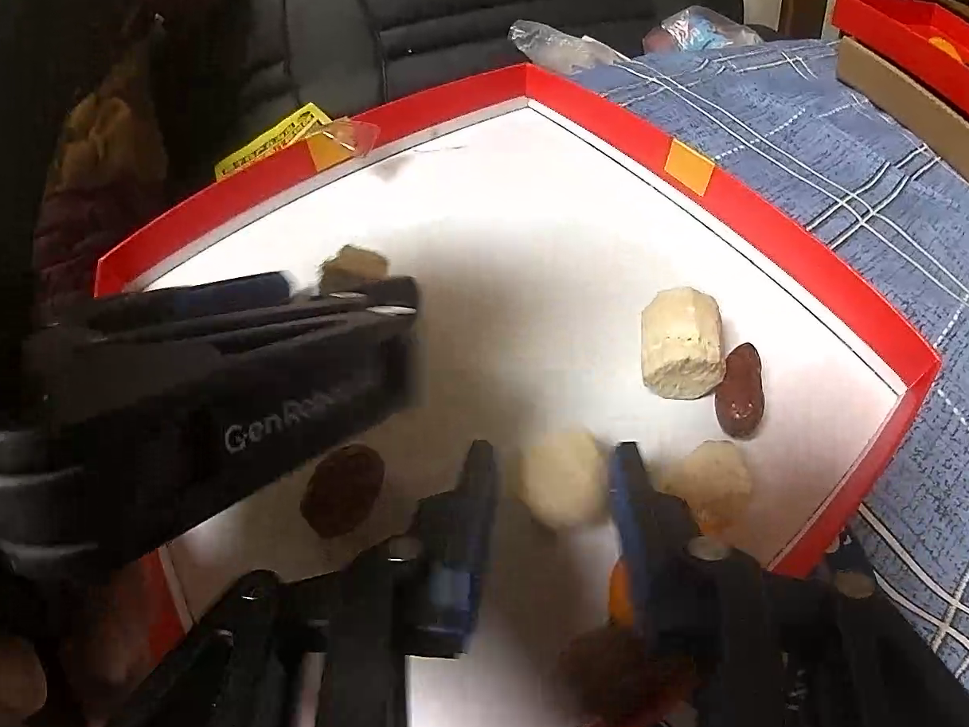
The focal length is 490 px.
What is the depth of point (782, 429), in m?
0.148
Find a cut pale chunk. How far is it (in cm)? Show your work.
Location: (679, 340)
Endpoints: (683, 287), (683, 400)
Apparent size = 400 - 287 = 113 px
Real size: about 3.5 cm
Distance from the camera = focal length * real size / apparent size = 490 * 3.5 / 113 = 15.2 cm
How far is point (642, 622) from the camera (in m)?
0.064
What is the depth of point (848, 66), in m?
0.310
